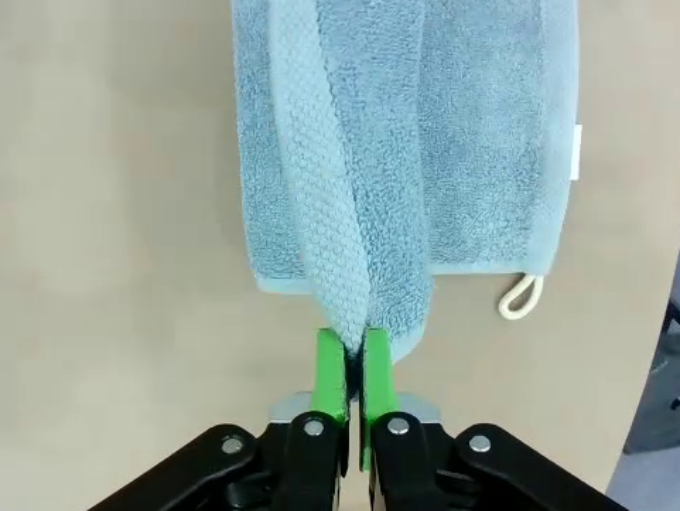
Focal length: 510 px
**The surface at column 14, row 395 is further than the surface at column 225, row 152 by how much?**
The surface at column 14, row 395 sits 4.1 cm further back.

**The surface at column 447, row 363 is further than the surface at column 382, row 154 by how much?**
The surface at column 447, row 363 sits 14.5 cm further back.

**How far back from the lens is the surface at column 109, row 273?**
26.5 cm.

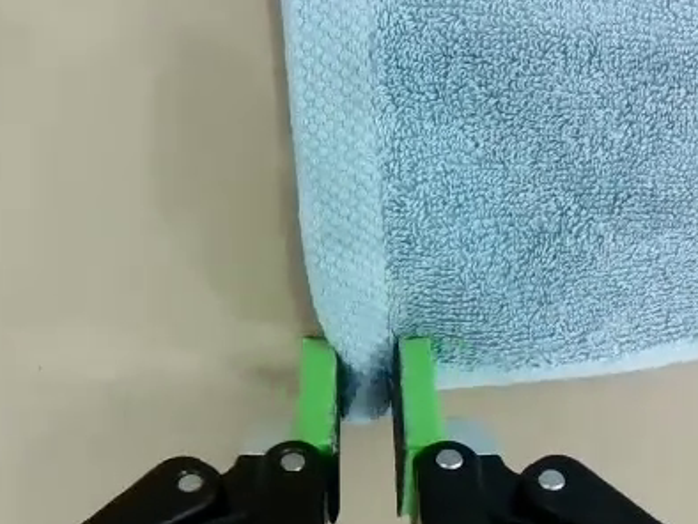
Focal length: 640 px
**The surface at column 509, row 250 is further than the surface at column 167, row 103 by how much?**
The surface at column 509, row 250 sits 2.3 cm further back.

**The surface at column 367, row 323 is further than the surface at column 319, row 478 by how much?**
The surface at column 367, row 323 sits 5.1 cm further back.

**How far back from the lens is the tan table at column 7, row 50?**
11.7 cm.

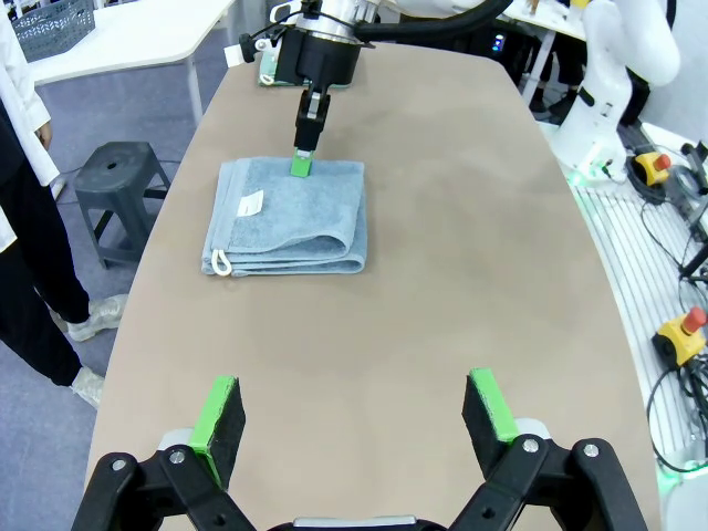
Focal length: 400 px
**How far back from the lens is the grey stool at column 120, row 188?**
112.8 cm.

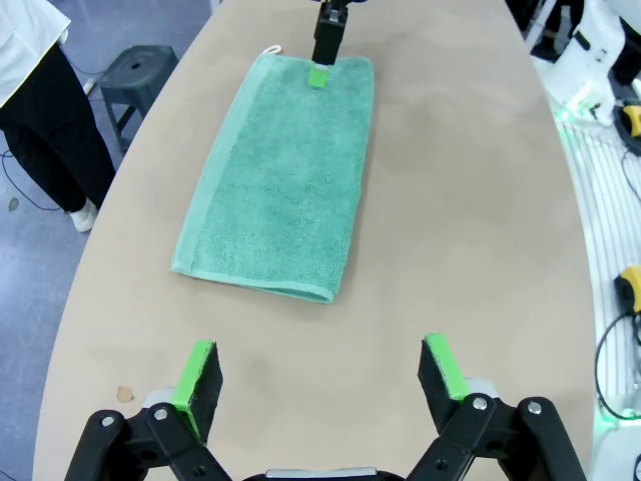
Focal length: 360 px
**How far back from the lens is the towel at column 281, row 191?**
39.0 cm.

